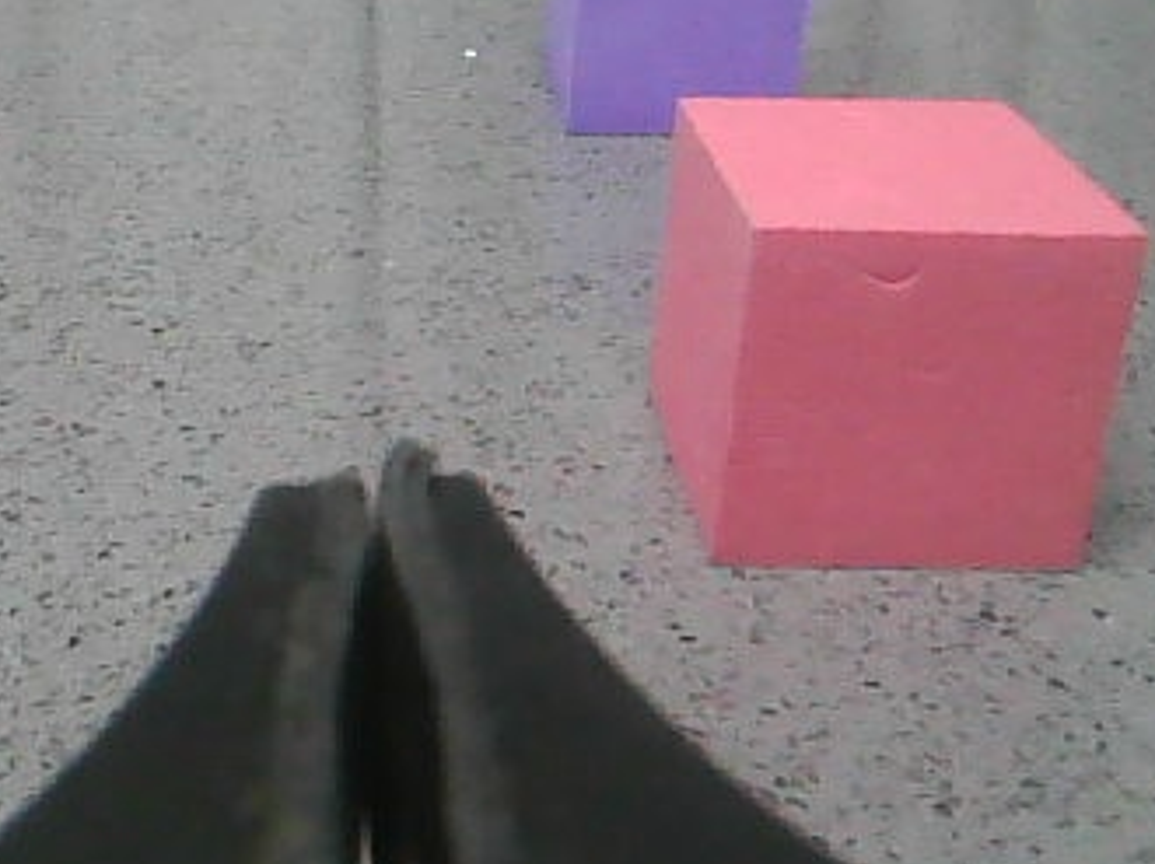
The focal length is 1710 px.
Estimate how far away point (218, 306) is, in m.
0.363
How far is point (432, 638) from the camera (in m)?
0.095
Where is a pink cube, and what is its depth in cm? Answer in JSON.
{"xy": [897, 281], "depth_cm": 26.0}
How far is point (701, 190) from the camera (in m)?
0.292
